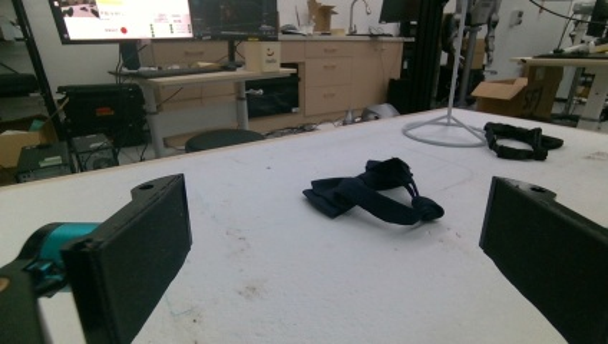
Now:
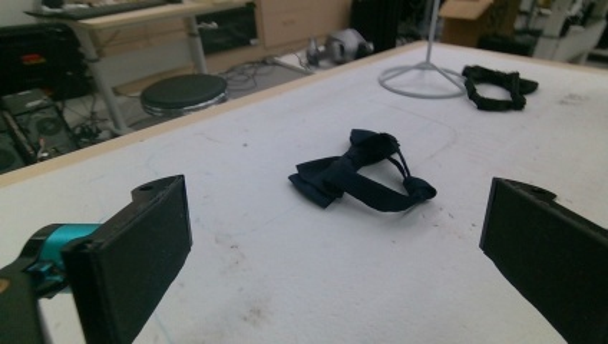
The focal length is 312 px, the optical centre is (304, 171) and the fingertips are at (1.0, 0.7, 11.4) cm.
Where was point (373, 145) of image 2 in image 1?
[387, 172]
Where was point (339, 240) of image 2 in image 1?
[342, 243]
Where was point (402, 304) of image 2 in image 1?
[396, 299]
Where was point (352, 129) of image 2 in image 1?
[368, 160]
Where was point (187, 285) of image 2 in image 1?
[192, 262]
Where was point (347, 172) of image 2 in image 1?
[357, 186]
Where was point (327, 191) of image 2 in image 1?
[337, 203]
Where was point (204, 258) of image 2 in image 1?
[212, 244]
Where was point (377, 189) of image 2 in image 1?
[384, 201]
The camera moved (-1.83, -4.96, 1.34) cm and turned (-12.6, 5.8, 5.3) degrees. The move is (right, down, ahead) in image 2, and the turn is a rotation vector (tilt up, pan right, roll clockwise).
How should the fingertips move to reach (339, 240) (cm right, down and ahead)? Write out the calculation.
Same point in image 1: (342, 243)
Lens distortion: small
Corrected for the turn = (342, 243) rotated by (12.6, -5.8, -5.3) degrees = (313, 171)
Parallax in y = 171 − 240 = -69 px
Pixels from centre = 171 − 171 = 0 px
Depth = (focal length × move down − pixels from centre × move ahead) ÷ parallax = (312 × (-4.96) − 0 × 1.34) ÷ (-69) = (-1547.52 − 0) ÷ (-69) = -1547.52 ÷ (-69) = 22.4 cm
Right of the camera = (x − centre x) × depth ÷ focal length = (339 − 304) × 22.4 ÷ 312 = 2.5 cm
Down from the camera = (y − centre y) × depth ÷ focal length = (240 − 171) × 22.4 ÷ 312 = 5.0 cm
Offset = (right, down, depth) − fingertips = (2.5, 5.0, 22.4) − (1.0, 0.7, 11.4) = (1.5, 4.3, 11.0) cm
Between the fingers? no
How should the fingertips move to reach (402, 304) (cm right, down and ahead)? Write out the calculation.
Same point in image 1: (396, 299)
Lens distortion: small
Corrected for the turn = (396, 299) rotated by (12.6, -5.8, -5.3) degrees = (366, 216)
Parallax in y = 216 − 304 = -88 px
Pixels from centre = 216 − 171 = 45 px
Depth = (focal length × move down − pixels from centre × move ahead) ÷ parallax = (312 × (-4.96) − 45 × 1.34) ÷ (-88) = (-1547.52 − 60.3) ÷ (-88) = -1607.82 ÷ (-88) = 18.3 cm
Right of the camera = (x − centre x) × depth ÷ focal length = (402 − 304) × 18.3 ÷ 312 = 5.7 cm
Down from the camera = (y − centre y) × depth ÷ focal length = (304 − 171) × 18.3 ÷ 312 = 7.8 cm
Offset = (right, down, depth) − fingertips = (5.7, 7.8, 18.3) − (1.0, 0.7, 11.4) = (4.7, 7.1, 6.9) cm
Between the fingers? no
